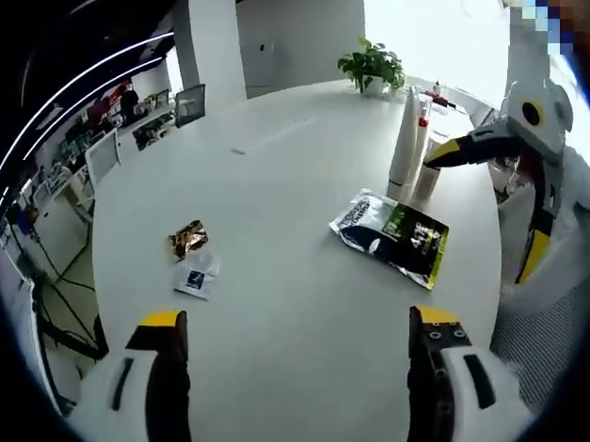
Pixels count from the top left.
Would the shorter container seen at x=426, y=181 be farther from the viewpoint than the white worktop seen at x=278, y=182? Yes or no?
No
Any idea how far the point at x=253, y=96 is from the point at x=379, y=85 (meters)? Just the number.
3.094
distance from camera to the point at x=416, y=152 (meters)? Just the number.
0.261
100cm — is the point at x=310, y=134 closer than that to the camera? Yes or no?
Yes
